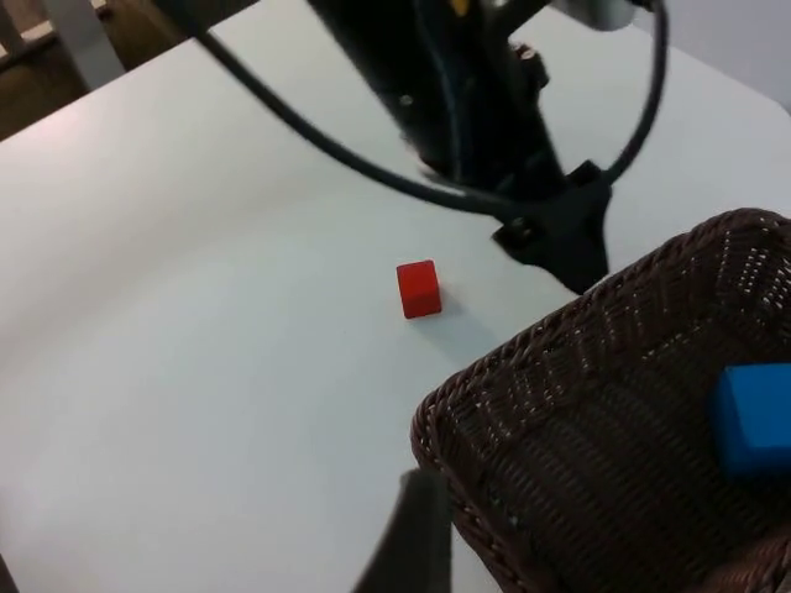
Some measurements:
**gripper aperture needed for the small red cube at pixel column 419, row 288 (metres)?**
Probably around 0.029 metres.

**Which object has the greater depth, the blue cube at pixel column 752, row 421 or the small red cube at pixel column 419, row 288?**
The small red cube is deeper.

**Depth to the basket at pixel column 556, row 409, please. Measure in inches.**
The basket at pixel column 556, row 409 sits about 19.5 inches away.

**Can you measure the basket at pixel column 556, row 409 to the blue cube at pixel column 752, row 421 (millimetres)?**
The distance is about 117 millimetres.

